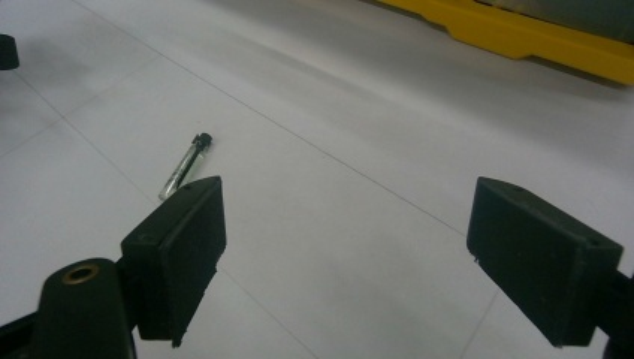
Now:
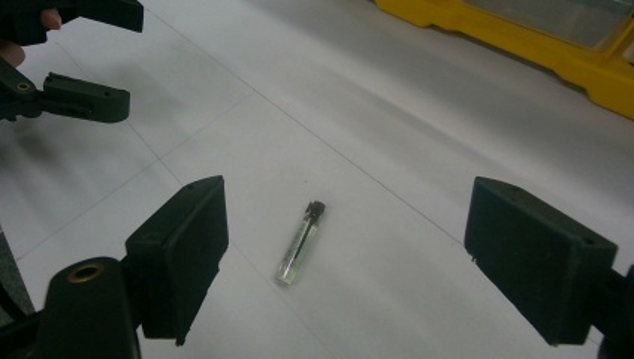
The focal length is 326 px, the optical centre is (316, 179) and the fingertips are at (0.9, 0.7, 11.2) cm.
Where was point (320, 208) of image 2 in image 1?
[207, 139]
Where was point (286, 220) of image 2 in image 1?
[176, 153]
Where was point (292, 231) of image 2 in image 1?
[179, 159]
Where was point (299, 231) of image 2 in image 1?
[184, 158]
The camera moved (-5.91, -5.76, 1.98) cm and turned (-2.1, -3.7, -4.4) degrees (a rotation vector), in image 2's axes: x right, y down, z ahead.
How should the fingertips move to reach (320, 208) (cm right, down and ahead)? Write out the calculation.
In image 1: (207, 139)
Lens distortion: small
Corrected for the turn = (207, 139) rotated by (2.1, 3.7, 4.4) degrees = (233, 120)
Shift in y = 120 − 208 = -88 px
Pixels from centre = 120 − 179 = -59 px
Depth = (focal length × move down − pixels from centre × move ahead) ÷ shift = (326 × (-5.76) − (-59) × 1.98) ÷ (-88) = (-1877.76 − (-116.82)) ÷ (-88) = -1760.94 ÷ (-88) = 20.0 cm
Right of the camera = (x − centre x) × depth ÷ focal length = (320 − 316) × 20.0 ÷ 326 = 0.2 cm
Down from the camera = (y − centre y) × depth ÷ focal length = (208 − 179) × 20.0 ÷ 326 = 1.8 cm
Offset = (right, down, depth) − fingertips = (0.2, 1.8, 20.0) − (0.9, 0.7, 11.2) = (-0.7, 1.1, 8.8) cm
Between the fingers? no
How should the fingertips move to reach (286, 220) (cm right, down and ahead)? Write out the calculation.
In image 1: (176, 153)
Lens distortion: small
Corrected for the turn = (176, 153) rotated by (2.1, 3.7, 4.4) degrees = (203, 132)
Shift in y = 132 − 220 = -88 px
Pixels from centre = 132 − 179 = -47 px
Depth = (focal length × move down − pixels from centre × move ahead) ÷ shift = (326 × (-5.76) − (-47) × 1.98) ÷ (-88) = (-1877.76 − (-93.06)) ÷ (-88) = -1784.7 ÷ (-88) = 20.3 cm
Right of the camera = (x − centre x) × depth ÷ focal length = (286 − 316) × 20.3 ÷ 326 = -1.9 cm
Down from the camera = (y − centre y) × depth ÷ focal length = (220 − 179) × 20.3 ÷ 326 = 2.6 cm
Offset = (right, down, depth) − fingertips = (-1.9, 2.6, 20.3) − (0.9, 0.7, 11.2) = (-2.8, 1.9, 9.1) cm
Between the fingers? no
